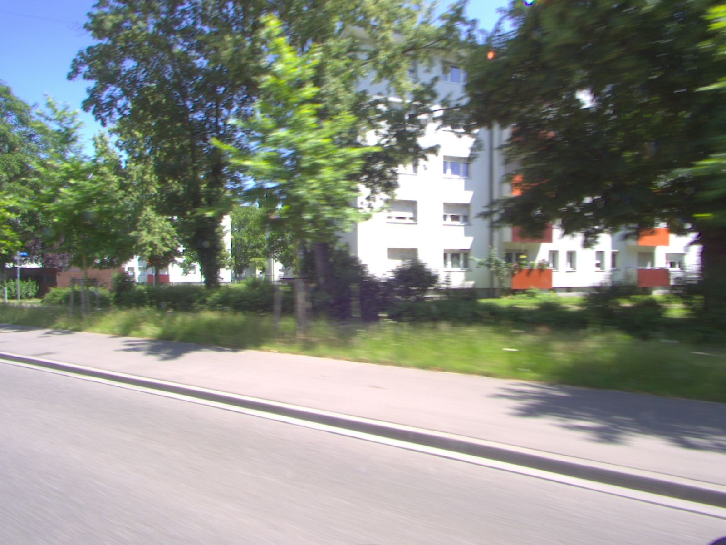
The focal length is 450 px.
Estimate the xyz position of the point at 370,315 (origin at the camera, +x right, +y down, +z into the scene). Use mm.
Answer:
(229, 1179, 12670)

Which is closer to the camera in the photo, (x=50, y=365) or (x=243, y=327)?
(x=50, y=365)

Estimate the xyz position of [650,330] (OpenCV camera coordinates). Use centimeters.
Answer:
(582, 112, 892)

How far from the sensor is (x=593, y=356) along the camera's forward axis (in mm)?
5830

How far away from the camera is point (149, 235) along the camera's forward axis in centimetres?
2221

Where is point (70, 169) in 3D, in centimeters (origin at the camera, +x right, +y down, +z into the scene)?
(-844, -285, 1300)

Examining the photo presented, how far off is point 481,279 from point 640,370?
2157cm

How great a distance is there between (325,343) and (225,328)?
274 cm

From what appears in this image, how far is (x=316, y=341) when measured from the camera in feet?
27.5

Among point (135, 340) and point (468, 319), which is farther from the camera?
point (468, 319)

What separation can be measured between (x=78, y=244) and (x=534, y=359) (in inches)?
528

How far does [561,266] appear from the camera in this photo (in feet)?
92.7

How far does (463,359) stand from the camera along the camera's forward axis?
6.82 meters

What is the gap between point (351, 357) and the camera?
7648mm

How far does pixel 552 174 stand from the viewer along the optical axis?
10.3 meters

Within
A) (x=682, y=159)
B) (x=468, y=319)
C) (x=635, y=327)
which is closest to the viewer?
(x=682, y=159)

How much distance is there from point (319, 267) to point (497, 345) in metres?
8.63

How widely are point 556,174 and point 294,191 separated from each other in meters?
6.00

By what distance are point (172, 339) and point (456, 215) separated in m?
19.9

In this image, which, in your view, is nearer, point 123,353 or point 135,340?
point 123,353

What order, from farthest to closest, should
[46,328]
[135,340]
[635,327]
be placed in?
1. [46,328]
2. [135,340]
3. [635,327]

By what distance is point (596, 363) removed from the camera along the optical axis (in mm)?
5941

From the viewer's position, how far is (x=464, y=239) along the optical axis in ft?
87.2
